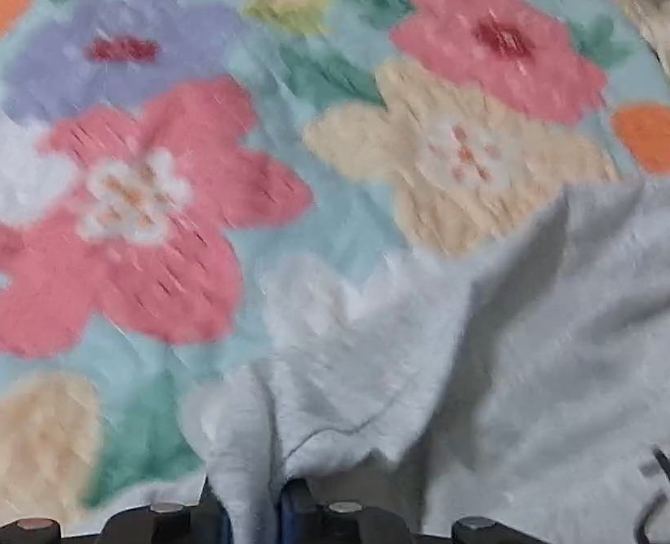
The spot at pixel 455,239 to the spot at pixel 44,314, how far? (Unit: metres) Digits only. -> 0.183
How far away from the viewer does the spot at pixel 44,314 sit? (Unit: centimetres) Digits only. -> 23.2
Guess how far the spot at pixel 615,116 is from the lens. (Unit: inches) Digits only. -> 14.2
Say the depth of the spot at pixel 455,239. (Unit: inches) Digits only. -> 10.8
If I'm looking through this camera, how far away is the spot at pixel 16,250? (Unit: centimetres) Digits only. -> 25.2
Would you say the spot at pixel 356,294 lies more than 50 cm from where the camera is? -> No
